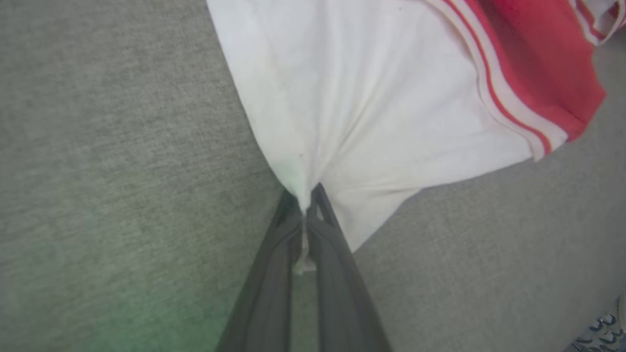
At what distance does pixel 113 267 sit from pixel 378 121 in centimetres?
10.7

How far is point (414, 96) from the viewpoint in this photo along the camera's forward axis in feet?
0.338

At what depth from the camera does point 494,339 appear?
11.1 centimetres

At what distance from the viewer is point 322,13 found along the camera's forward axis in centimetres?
9.7

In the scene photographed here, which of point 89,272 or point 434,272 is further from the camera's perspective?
point 434,272

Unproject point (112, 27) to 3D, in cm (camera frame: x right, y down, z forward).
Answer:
(-7.1, -5.2, 8.3)

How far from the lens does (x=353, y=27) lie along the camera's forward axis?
9.9 cm

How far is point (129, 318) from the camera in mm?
80

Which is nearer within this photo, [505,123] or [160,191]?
[160,191]

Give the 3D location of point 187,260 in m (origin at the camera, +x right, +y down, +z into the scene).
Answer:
(-0.042, 0.029, 0.084)

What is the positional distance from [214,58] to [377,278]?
0.344 ft

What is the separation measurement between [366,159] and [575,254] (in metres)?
0.132

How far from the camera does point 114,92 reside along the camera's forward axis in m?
0.081

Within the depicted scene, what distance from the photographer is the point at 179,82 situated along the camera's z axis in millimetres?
86

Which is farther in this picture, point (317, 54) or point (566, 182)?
point (566, 182)

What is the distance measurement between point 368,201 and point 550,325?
123mm

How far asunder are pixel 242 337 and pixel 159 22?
4.10 inches

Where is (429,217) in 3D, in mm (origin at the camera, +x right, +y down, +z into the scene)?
(49, 17, 104)

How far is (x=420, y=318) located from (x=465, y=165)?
0.069 m

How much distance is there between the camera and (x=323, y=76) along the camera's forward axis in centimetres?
9.6

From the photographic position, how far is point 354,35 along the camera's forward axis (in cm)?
9.9
